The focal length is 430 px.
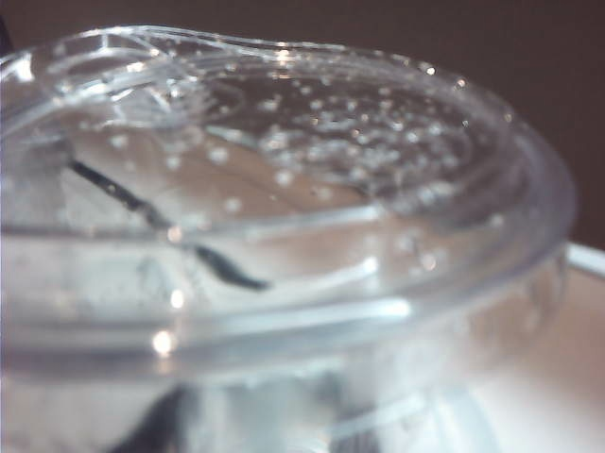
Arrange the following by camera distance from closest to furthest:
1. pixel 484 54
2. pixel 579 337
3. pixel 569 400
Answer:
pixel 569 400 → pixel 579 337 → pixel 484 54

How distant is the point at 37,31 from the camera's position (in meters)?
0.667

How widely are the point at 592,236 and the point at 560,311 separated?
2.00 inches

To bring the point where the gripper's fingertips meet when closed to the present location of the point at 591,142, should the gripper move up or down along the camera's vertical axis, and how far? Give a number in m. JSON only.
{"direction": "up", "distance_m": 0.081}

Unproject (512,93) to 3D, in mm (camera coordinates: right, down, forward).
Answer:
(116, -75, 245)

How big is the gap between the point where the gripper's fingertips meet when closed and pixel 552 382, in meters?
0.168

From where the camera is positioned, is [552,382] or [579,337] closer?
[552,382]

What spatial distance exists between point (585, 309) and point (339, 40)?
0.233 m

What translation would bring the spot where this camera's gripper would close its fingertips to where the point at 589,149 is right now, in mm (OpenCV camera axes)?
(161, -78, 137)

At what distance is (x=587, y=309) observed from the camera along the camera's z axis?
0.241 meters

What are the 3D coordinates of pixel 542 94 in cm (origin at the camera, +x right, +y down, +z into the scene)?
(12.8, -7.1, 23.6)

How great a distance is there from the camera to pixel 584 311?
239 millimetres

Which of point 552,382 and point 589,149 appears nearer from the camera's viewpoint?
point 552,382

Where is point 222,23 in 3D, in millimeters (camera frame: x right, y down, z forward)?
(-76, -179, 383)

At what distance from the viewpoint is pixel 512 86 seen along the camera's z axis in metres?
0.243

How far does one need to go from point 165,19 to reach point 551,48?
36.3 centimetres

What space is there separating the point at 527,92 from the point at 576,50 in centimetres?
3.0

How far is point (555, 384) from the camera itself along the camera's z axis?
0.202 metres

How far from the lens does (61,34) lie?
24.19 inches

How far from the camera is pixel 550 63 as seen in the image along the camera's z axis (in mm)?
226

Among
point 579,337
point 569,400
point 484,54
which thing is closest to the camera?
point 569,400

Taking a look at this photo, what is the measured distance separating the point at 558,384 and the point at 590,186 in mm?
111

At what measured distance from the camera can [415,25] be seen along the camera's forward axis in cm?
26.6

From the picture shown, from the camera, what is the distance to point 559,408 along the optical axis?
7.56 inches

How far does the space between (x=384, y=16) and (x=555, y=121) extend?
123 mm
